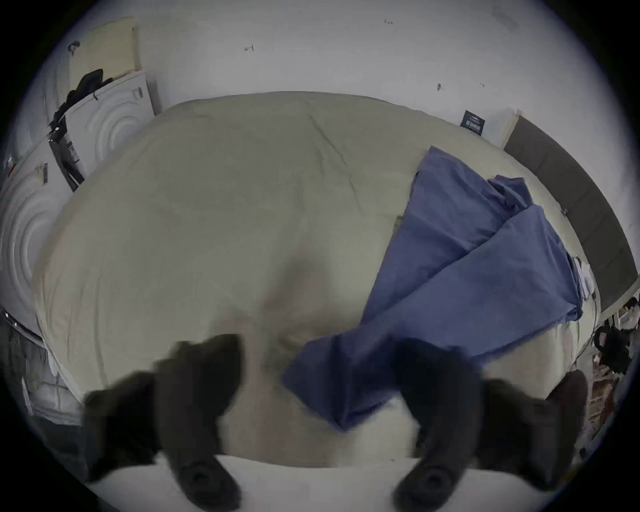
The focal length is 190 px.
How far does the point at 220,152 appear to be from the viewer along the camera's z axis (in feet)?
0.815

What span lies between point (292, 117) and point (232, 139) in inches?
6.12

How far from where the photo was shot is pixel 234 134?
0.289 meters

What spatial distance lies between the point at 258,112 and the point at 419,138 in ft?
1.357

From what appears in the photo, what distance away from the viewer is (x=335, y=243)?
16.4 cm

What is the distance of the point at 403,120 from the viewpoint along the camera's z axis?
45.7 centimetres

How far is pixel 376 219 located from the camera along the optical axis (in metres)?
0.184

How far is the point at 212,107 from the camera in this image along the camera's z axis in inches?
18.17

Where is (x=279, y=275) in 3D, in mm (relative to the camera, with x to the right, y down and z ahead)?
(-32, 14, 146)

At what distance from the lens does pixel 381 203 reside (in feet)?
0.649

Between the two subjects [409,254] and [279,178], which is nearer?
[409,254]

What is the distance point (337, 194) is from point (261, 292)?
130mm

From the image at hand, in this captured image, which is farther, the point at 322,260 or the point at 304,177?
the point at 304,177

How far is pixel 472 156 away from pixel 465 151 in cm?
2.6

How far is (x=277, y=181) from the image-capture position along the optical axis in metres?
0.207

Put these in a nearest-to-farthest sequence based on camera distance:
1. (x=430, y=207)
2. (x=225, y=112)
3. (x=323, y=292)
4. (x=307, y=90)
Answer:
(x=323, y=292), (x=430, y=207), (x=225, y=112), (x=307, y=90)

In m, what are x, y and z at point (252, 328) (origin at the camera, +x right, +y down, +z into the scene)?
(-0.050, 0.052, 0.126)

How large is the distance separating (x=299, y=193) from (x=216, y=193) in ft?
0.326

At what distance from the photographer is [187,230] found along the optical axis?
0.165 metres

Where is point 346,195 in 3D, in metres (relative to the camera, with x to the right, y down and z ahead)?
(0.029, -0.068, 0.200)

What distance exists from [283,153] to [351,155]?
0.100 meters

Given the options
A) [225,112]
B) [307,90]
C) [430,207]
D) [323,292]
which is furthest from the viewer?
[307,90]

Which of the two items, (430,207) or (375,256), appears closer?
(375,256)
